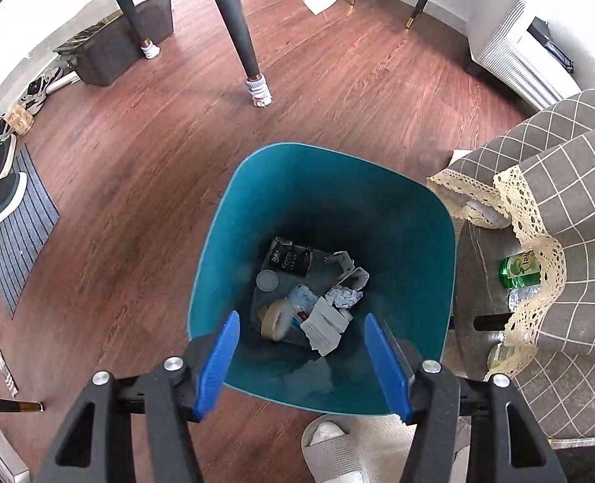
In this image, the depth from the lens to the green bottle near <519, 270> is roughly 32.6 cm.
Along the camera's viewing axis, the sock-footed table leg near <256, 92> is 54.1 cm out.
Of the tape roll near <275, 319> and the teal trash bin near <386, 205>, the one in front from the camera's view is the teal trash bin.
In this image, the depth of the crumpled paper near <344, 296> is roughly 42.7 cm.
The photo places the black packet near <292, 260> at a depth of 45.5 cm.
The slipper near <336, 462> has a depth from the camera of 32.6 cm.
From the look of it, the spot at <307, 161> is 25.0 cm from the camera.
